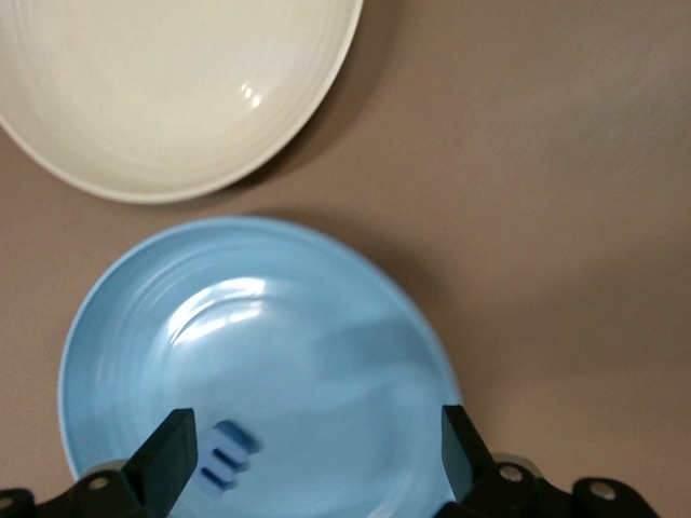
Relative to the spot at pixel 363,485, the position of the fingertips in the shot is higher.
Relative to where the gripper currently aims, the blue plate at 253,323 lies 3.7 centimeters to the left and 2.2 centimeters up.
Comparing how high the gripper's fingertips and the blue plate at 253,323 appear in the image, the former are lower.
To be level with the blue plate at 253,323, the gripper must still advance 5.1 centimeters.
